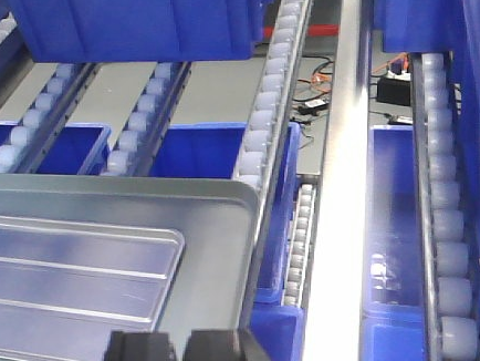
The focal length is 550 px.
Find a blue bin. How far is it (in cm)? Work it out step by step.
Location: (76, 16)
Opposite edges: (16, 17), (261, 17)
Size in the image = 261 - 16 = 245 px
True size ≈ 32.3 cm
Depth = focal length · true size / size in the image = 550 · 32.3 / 245 = 72.5 cm
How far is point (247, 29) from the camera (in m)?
0.682
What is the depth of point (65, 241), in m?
0.477
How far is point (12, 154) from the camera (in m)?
0.622
